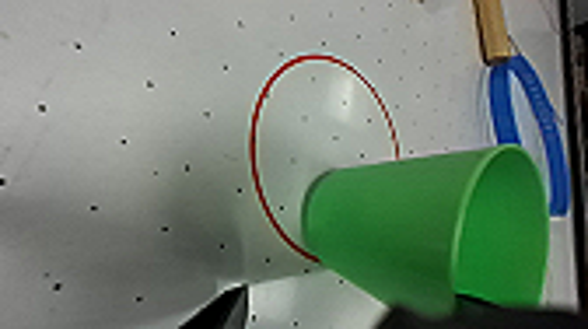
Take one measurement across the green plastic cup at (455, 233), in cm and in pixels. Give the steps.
Real size ≈ 10.6 cm
Opposite edges: (312, 250), (548, 222)
Size in pixels = √((548 - 312)² + (250 - 222)²) = 238 px
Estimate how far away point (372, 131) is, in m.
0.211
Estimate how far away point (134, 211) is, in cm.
11.7
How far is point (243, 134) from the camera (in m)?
0.149
